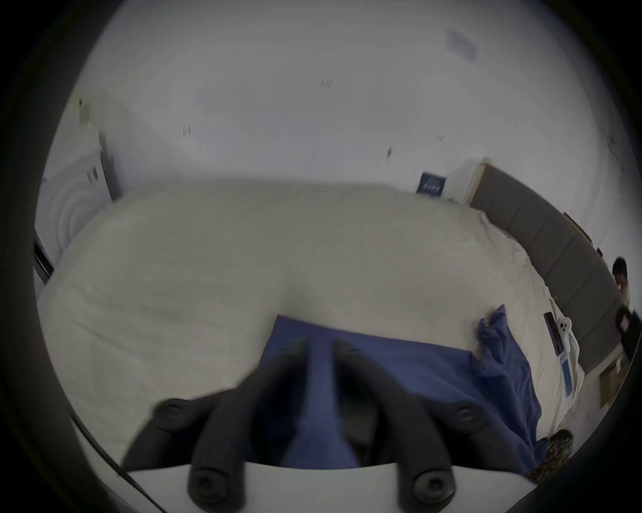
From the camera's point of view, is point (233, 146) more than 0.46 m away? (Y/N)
Y
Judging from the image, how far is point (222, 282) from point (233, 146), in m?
roughly 0.706 m
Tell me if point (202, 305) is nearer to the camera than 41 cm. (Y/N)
Y
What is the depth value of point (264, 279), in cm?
roughly 34.0 cm
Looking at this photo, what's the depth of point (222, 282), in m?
roughly 0.320 m
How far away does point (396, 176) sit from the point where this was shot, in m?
roughly 0.875 m
